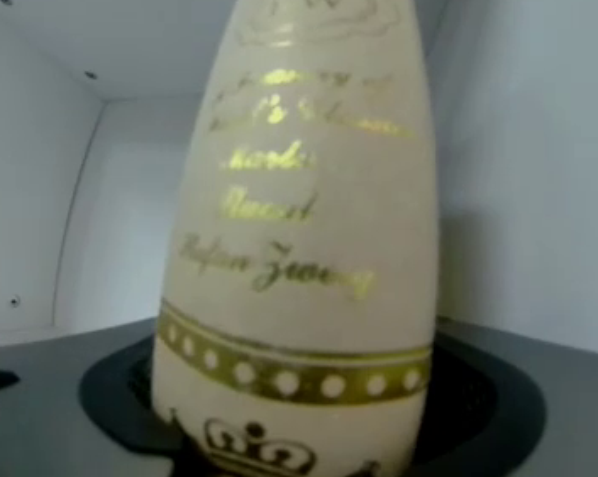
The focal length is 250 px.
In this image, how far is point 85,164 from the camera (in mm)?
263

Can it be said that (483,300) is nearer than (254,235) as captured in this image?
No

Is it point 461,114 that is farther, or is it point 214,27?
point 214,27

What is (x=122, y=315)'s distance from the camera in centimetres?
24.3

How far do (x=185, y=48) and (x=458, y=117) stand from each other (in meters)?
0.23

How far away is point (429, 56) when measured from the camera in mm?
133

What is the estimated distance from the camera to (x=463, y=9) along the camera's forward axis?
80 mm

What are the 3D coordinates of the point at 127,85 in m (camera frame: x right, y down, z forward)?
(-0.209, -0.175, 0.237)

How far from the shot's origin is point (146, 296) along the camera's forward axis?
23.9 cm

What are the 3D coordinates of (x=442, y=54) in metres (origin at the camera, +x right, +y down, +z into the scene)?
(0.085, -0.104, 0.112)

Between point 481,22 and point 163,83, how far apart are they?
298 mm

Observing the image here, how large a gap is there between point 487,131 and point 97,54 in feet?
1.11

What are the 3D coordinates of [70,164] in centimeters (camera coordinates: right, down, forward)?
(-28.8, -7.9, 24.8)

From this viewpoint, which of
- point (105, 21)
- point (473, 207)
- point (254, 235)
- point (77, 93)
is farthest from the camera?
point (77, 93)

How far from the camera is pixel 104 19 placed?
13.7 centimetres

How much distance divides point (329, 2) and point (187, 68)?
0.748 feet

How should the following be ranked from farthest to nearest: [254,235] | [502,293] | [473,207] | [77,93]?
1. [77,93]
2. [473,207]
3. [502,293]
4. [254,235]

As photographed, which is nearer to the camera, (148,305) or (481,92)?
(481,92)

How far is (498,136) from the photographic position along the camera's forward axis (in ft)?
0.25

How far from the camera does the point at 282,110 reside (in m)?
0.05

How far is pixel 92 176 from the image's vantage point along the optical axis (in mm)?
260

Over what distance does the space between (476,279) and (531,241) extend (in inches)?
1.34

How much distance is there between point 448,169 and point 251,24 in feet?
0.39
